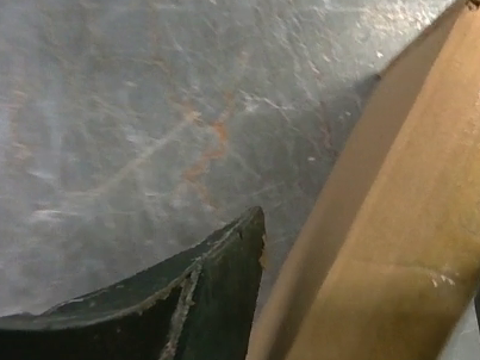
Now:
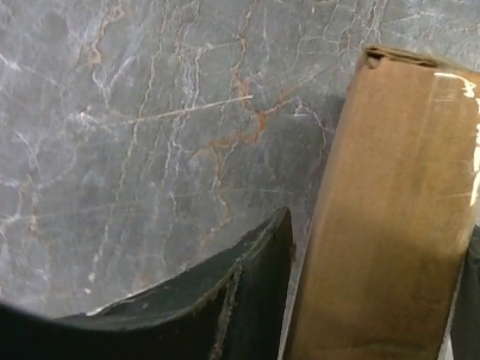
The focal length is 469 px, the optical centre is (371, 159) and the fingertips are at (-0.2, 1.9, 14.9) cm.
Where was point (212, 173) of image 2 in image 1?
[199, 202]
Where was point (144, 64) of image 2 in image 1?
[77, 134]
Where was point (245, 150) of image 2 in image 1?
[220, 165]
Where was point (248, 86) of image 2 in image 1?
[189, 104]
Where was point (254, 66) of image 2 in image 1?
[184, 82]
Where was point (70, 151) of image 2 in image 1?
[52, 252]
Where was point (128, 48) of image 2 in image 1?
[49, 126]
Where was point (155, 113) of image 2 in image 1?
[113, 175]
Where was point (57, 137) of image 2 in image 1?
[31, 246]
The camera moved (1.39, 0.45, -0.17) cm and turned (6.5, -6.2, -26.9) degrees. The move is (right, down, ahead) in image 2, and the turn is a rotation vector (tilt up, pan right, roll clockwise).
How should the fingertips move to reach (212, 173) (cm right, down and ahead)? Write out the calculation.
In image 1: (199, 202)
Lens distortion: small
Without the rotation = (199, 202) rotated by (-6.5, 6.2, 26.9) degrees = (239, 183)
Parallax in x = 239 - 212 = 27 px
Pixels from centre = 239 - 371 = -132 px
Depth = (focal length * move right - pixels from centre * move ahead) / parallax = (469 * 1.39 - (-132) * (-0.17)) / 27 = (651.91 - 22.44) / 27 = 629.47 / 27 = 23.3 cm
Right of the camera = (x - centre x) * depth / focal length = (212 - 371) * 23.3 / 469 = -7.9 cm
Down from the camera = (y - centre y) * depth / focal length = (173 - 159) * 23.3 / 469 = 0.7 cm
Offset = (right, down, depth) - fingertips = (-7.9, 0.7, 23.3) - (-0.2, 1.9, 14.9) = (-7.7, -1.2, 8.4) cm
Between the fingers? no
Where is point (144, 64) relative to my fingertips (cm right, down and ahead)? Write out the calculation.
In image 1: (77, 134)
Lens distortion: small
Without the rotation = (77, 134) rotated by (-6.5, 6.2, 26.9) degrees = (173, 75)
Parallax in x = 173 - 144 = 29 px
Pixels from centre = 173 - 371 = -198 px
Depth = (focal length * move right - pixels from centre * move ahead) / parallax = (469 * 1.39 - (-198) * (-0.17)) / 29 = (651.91 - 33.66) / 29 = 618.25 / 29 = 21.3 cm
Right of the camera = (x - centre x) * depth / focal length = (144 - 371) * 21.3 / 469 = -10.3 cm
Down from the camera = (y - centre y) * depth / focal length = (64 - 159) * 21.3 / 469 = -4.3 cm
Offset = (right, down, depth) - fingertips = (-10.3, -4.3, 21.3) - (-0.2, 1.9, 14.9) = (-10.1, -6.2, 6.4) cm
Between the fingers? no
